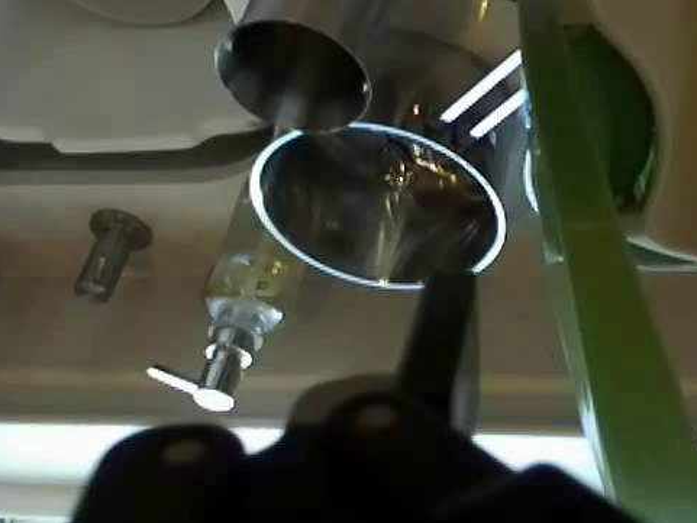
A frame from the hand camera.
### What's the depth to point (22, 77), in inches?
39.2 inches

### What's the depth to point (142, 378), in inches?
38.4 inches

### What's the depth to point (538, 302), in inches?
35.3 inches

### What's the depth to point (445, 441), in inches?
4.4 inches

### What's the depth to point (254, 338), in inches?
32.6 inches

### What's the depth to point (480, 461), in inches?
4.2 inches

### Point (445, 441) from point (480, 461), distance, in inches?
0.3 inches

